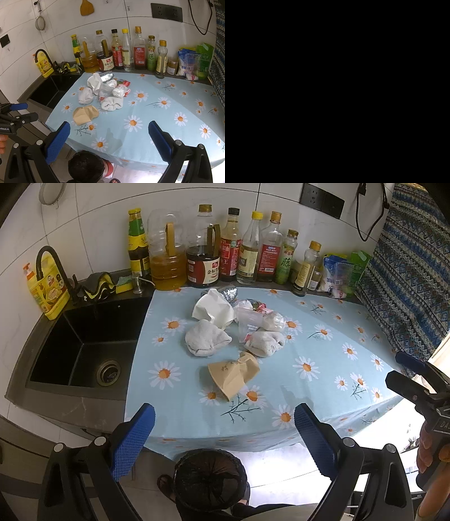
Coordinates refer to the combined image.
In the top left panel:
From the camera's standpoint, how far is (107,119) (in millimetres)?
340

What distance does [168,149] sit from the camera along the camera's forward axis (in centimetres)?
6.1

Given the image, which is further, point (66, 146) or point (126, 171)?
point (66, 146)

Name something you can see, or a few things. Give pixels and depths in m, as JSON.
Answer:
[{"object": "light blue daisy-print tablecloth", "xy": [164, 117], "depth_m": 0.304}]

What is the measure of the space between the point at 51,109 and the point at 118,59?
0.461m

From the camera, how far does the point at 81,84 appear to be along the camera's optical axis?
53.3 cm

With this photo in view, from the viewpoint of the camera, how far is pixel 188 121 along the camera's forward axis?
0.861ft

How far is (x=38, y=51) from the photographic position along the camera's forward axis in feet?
1.687

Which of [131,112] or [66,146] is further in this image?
[66,146]

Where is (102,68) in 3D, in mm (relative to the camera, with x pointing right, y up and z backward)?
(-61, 141, -569)

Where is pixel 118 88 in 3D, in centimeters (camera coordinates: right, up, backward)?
(2.0, 1.1, -34.9)

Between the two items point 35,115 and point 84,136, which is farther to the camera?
point 84,136

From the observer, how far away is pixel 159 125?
0.939 feet

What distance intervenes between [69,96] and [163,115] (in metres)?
0.451

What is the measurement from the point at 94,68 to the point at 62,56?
38.8 centimetres

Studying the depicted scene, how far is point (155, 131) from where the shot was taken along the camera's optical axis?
0.290ft

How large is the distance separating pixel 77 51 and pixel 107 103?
0.456 m

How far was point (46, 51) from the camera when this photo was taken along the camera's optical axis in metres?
0.740
